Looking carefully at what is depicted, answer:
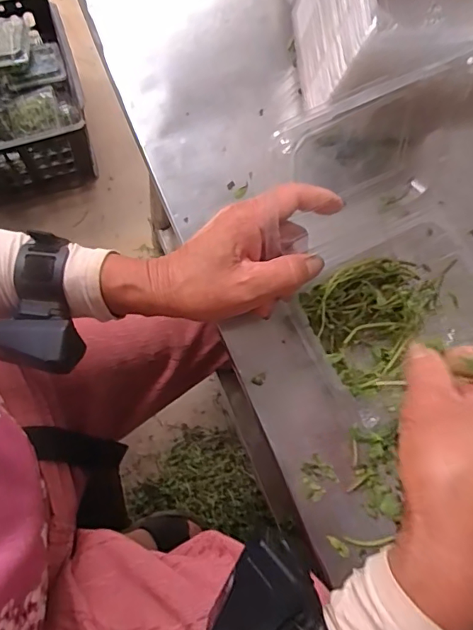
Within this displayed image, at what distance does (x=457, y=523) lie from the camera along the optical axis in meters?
0.22

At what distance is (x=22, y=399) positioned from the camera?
0.42 meters

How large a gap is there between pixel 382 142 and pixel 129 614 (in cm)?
36.9

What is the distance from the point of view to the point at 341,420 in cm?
36.4

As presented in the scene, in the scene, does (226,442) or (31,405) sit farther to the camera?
(226,442)

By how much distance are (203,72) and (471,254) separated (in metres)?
0.26

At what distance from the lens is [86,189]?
3.788ft

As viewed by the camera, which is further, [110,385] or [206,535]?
[110,385]

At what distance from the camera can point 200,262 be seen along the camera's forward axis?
0.995 ft

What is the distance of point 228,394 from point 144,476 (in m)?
0.29

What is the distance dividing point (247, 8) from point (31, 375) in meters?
0.39

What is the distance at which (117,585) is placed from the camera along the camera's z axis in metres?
0.36

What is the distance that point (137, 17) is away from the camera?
1.299ft

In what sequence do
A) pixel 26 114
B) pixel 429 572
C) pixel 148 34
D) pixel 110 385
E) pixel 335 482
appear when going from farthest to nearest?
pixel 26 114, pixel 110 385, pixel 148 34, pixel 335 482, pixel 429 572

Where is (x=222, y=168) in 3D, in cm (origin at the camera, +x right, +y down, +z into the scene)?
(-1.4, -12.1, 38.3)

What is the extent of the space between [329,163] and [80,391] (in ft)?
1.04

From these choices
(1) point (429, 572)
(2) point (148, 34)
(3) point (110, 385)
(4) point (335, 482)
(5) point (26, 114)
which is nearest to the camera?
(1) point (429, 572)

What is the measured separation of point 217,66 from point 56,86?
960 millimetres

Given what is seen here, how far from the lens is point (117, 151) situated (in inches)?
47.15

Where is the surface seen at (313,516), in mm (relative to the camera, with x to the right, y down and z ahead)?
(49, 136, 355)

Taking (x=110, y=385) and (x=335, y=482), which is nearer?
(x=335, y=482)

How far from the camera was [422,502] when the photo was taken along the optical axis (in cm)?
23.2

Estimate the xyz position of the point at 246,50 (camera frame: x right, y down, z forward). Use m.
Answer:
(0.007, -0.231, 0.401)
